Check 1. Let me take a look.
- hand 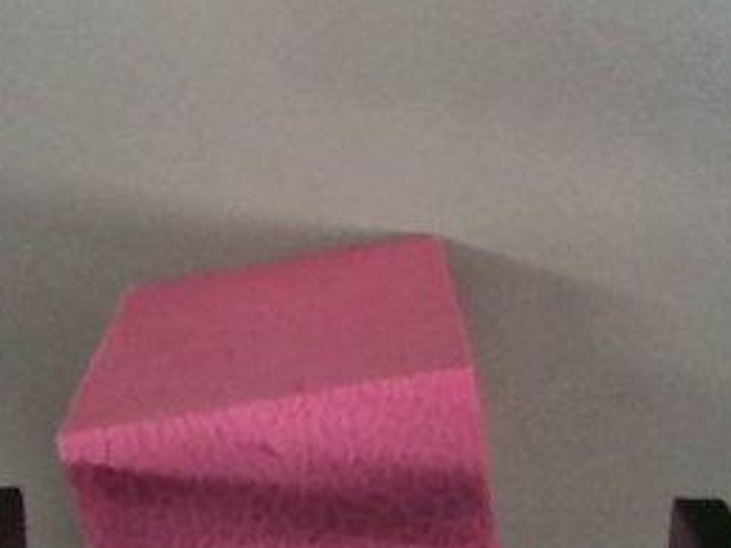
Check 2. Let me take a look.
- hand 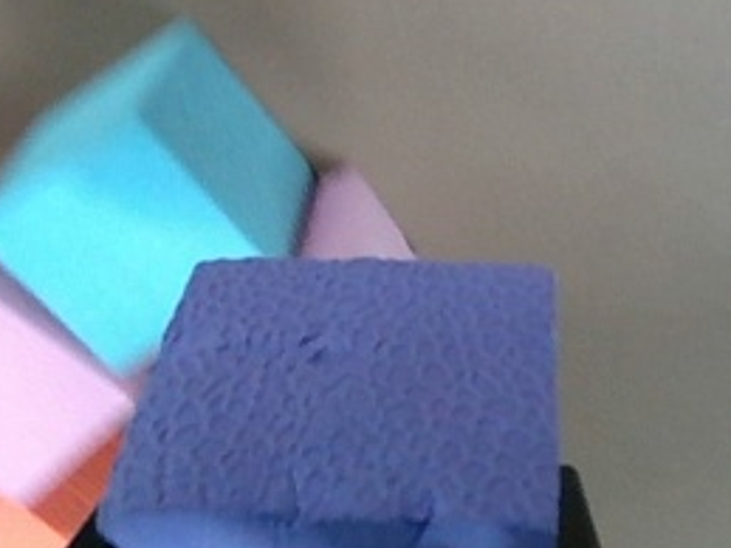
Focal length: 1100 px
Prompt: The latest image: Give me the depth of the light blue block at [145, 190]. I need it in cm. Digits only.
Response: 27.8

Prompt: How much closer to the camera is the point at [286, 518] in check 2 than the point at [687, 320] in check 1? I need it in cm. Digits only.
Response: 8.8

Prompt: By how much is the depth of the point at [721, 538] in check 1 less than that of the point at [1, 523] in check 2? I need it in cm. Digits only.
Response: 21.2

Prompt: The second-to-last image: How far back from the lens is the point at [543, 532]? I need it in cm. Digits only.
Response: 23.2

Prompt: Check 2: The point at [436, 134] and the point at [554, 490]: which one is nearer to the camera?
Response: point at [554, 490]

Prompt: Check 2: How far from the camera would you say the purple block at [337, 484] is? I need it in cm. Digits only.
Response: 13.1

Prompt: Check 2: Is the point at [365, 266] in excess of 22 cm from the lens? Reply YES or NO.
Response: NO

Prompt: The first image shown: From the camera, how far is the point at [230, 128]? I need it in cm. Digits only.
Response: 20.2

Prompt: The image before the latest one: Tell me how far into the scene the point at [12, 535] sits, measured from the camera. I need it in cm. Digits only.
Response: 15.4

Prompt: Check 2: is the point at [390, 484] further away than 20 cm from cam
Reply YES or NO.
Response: NO

